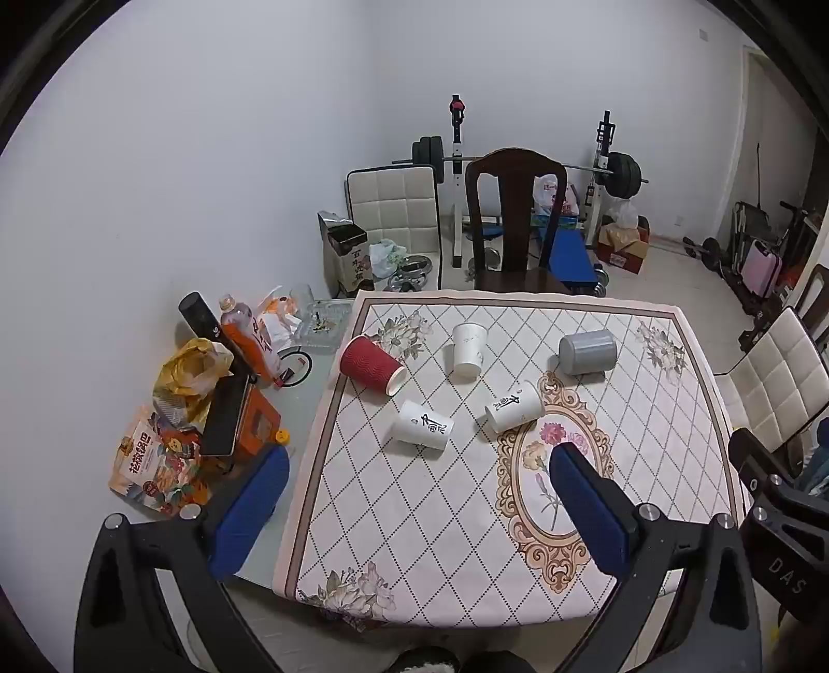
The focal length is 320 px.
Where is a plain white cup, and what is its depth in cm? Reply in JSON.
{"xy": [467, 348], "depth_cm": 59.0}
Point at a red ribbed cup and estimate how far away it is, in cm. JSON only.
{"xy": [371, 365], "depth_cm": 57.1}
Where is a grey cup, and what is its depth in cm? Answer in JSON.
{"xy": [588, 352], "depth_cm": 53.6}
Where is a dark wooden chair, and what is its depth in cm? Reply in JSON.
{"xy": [512, 218], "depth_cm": 117.2}
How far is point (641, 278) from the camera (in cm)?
183.5
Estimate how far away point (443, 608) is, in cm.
35.0
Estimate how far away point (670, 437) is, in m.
0.463
